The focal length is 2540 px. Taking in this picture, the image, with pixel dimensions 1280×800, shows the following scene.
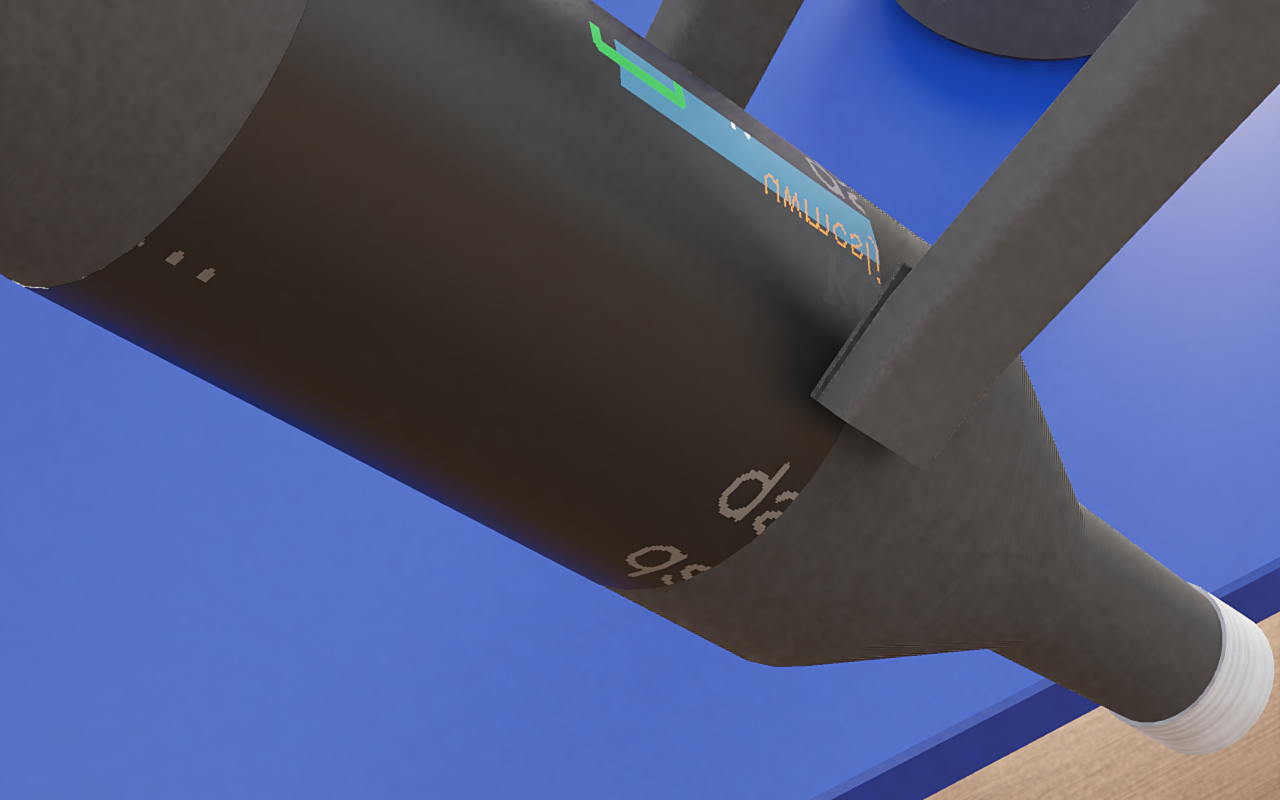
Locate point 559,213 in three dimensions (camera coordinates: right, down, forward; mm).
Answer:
(-11, -25, 340)

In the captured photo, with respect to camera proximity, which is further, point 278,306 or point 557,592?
point 557,592

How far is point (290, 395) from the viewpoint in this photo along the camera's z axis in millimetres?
348

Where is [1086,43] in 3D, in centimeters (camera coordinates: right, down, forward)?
(16.3, -13.0, 92.7)

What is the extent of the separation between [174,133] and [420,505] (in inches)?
17.87

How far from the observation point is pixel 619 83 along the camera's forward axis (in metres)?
0.352

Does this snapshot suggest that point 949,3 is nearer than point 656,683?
No

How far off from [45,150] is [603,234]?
0.257 ft

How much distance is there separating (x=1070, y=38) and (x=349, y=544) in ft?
1.140

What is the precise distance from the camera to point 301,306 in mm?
330

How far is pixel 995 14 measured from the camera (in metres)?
0.918

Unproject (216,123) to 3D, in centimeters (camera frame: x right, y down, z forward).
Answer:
(-5.2, -3.4, 31.0)

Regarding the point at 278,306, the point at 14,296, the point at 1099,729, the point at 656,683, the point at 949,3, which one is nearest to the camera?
the point at 278,306

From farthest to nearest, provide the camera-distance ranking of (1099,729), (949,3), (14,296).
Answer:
(1099,729)
(949,3)
(14,296)

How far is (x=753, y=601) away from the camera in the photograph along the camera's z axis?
0.395 meters

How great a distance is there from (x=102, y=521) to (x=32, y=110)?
46.0cm

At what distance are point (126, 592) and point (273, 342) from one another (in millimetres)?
408

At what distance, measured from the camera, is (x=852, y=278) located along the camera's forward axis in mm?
380

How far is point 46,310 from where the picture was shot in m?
0.811

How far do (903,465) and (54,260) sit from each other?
135 mm

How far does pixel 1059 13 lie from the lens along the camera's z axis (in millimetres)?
915

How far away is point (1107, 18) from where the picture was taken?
92.3cm
